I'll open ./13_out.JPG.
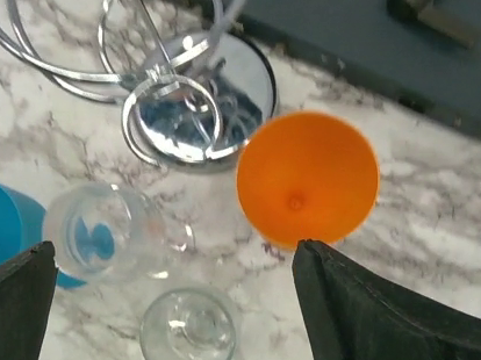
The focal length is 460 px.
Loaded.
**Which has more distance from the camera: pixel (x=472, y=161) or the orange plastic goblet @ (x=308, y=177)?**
pixel (x=472, y=161)

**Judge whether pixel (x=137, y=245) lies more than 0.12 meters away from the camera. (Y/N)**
Y

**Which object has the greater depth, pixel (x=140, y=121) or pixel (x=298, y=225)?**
pixel (x=140, y=121)

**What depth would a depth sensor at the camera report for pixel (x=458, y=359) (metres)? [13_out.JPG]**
0.063

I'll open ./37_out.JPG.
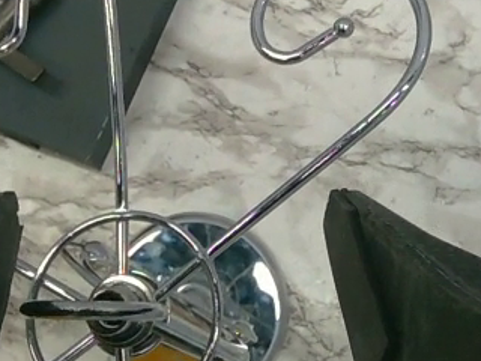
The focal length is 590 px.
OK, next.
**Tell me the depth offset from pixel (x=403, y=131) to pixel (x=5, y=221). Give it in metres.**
-0.379

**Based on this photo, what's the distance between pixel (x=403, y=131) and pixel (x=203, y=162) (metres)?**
0.173

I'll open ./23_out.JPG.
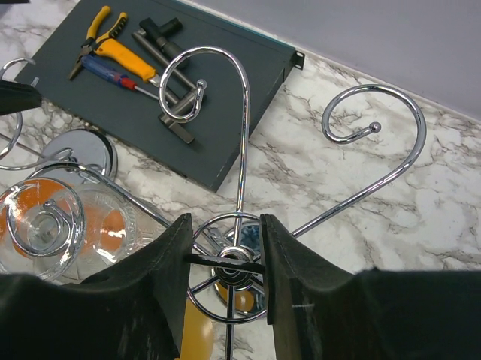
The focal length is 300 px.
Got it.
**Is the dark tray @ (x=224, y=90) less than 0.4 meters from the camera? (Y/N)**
N

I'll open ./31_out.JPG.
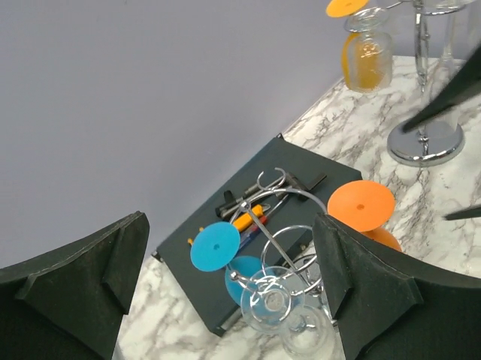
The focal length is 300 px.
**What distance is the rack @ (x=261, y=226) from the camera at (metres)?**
0.366

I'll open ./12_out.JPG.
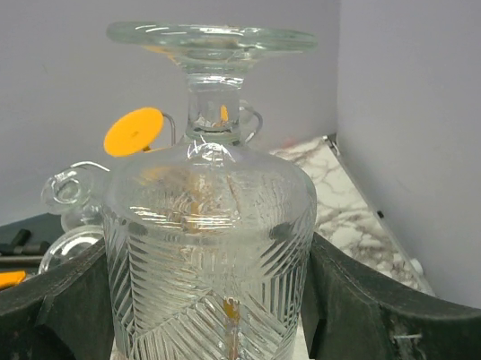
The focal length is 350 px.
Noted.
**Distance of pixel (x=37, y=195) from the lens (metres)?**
0.776

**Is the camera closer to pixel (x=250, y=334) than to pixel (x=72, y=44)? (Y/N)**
Y

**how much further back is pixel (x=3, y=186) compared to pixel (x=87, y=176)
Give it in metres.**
0.393

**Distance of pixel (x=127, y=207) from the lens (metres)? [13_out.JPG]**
0.266

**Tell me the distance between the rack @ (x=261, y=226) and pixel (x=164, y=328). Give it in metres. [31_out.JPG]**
0.425

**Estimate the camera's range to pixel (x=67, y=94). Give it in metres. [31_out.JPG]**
0.565

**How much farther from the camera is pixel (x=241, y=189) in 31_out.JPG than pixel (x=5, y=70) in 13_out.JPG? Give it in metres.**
0.260

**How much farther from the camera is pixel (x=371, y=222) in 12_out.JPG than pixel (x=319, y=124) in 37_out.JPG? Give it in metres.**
0.144

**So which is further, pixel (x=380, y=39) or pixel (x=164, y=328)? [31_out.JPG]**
pixel (x=164, y=328)

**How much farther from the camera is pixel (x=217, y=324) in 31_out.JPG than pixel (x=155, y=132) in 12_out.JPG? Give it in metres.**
0.166

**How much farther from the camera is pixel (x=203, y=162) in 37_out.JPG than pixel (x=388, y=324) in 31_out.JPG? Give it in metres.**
0.430

